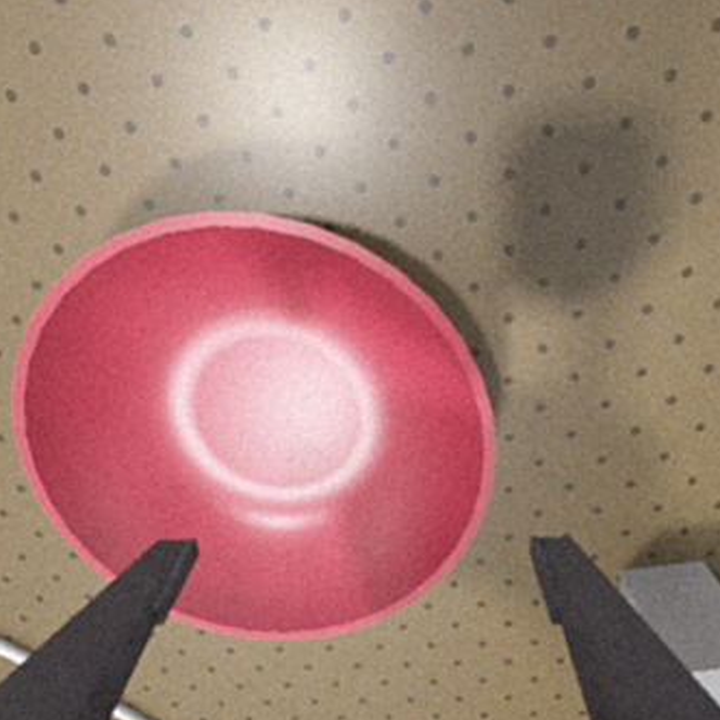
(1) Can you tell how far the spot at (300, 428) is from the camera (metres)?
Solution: 0.179
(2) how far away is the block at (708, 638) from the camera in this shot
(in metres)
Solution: 0.160
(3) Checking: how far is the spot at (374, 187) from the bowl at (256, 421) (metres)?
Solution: 0.082
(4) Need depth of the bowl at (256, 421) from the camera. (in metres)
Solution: 0.180
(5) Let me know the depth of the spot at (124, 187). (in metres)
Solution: 0.162
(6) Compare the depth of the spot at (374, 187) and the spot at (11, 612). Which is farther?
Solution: spot at (11, 612)
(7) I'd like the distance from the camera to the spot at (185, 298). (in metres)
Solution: 0.161
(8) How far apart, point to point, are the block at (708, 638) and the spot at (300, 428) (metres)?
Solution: 0.143
